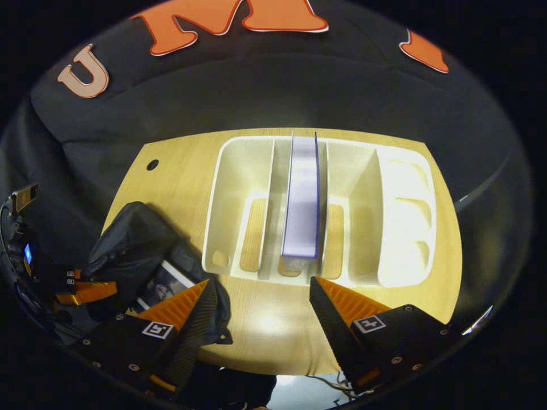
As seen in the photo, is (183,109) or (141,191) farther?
(141,191)

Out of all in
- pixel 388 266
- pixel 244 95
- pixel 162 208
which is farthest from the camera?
pixel 162 208

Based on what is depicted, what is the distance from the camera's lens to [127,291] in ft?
0.740

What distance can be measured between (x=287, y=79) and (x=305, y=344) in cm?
62.5

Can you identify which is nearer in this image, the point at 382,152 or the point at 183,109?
the point at 382,152

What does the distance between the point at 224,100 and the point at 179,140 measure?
0.965 ft

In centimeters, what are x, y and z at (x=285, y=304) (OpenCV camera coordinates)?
(2.6, 21.0, 29.3)

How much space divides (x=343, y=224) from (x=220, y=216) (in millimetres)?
244

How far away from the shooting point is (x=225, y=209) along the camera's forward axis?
309 mm

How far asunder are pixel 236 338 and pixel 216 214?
29.1 cm

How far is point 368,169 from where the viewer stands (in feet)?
0.898

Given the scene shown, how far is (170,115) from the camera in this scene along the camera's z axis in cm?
44.4

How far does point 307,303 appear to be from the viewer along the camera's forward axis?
29.2 cm

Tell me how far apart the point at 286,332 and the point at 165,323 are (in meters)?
0.293

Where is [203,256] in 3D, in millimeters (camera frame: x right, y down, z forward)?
(-99, 84, 239)

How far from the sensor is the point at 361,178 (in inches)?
12.20

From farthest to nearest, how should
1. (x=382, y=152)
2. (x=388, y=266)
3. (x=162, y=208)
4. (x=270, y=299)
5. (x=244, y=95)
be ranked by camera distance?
1. (x=162, y=208)
2. (x=244, y=95)
3. (x=270, y=299)
4. (x=382, y=152)
5. (x=388, y=266)

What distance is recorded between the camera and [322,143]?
251mm

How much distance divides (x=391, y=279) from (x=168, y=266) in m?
0.407

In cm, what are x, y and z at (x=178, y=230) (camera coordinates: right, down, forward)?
(-23.6, 7.1, 40.7)

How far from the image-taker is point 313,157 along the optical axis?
6.94 inches

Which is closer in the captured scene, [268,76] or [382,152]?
[382,152]

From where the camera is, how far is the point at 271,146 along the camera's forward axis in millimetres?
275
